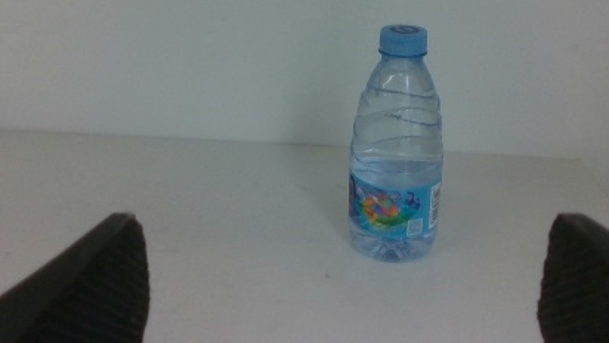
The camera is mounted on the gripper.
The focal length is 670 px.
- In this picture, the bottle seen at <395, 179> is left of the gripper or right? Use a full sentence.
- Compared with the jaws, the bottle seen at <395, 179> is off to the right.
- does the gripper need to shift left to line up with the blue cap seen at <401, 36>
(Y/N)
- N
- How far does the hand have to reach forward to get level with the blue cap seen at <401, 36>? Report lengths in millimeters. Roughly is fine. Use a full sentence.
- Measured along the approach axis, the fingertips are short of the blue cap seen at <401, 36> by 321 millimeters.
